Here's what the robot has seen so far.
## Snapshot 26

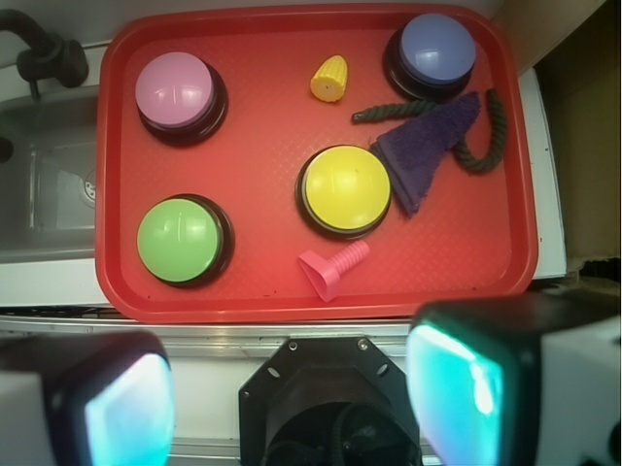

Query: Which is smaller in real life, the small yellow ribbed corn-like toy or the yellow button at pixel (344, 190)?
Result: small yellow ribbed corn-like toy
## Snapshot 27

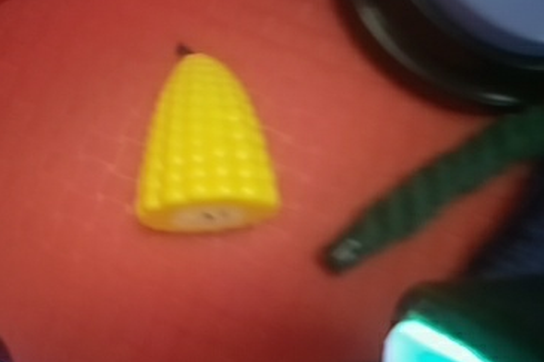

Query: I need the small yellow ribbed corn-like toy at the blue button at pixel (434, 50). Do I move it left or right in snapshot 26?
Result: right
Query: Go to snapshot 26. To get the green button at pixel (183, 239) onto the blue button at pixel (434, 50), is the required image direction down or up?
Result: up
